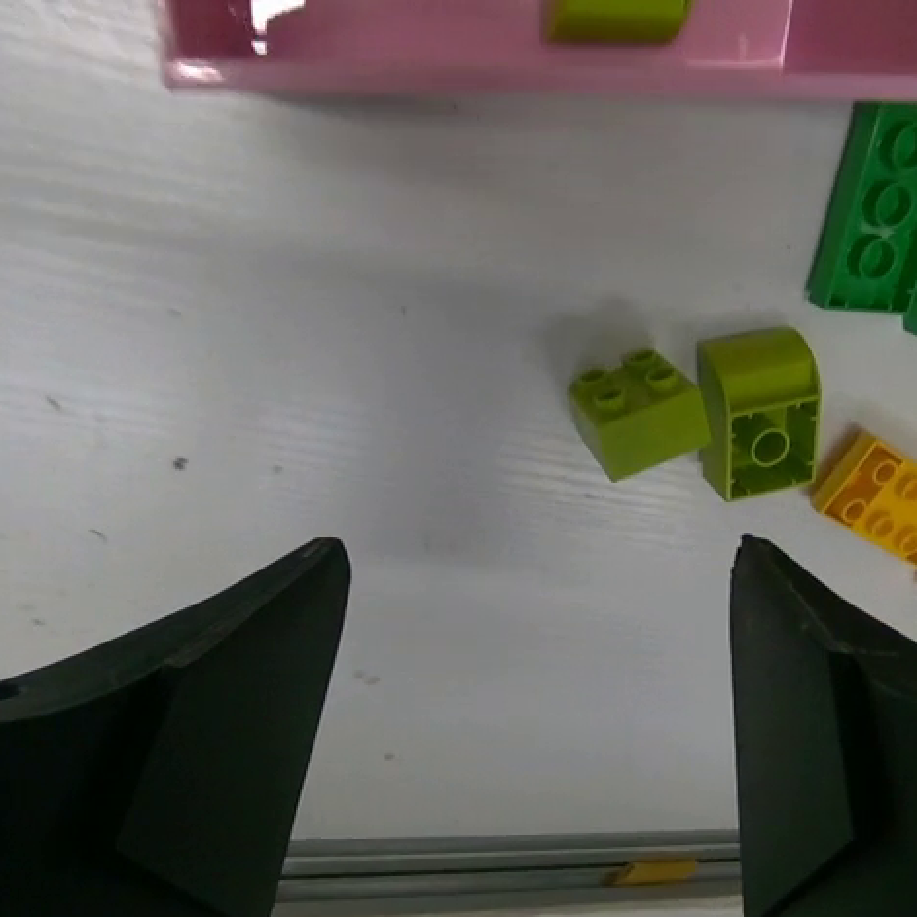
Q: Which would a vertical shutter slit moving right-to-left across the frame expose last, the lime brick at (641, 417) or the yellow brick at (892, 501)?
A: The lime brick.
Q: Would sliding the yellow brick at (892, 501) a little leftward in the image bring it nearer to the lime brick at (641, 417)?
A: Yes.
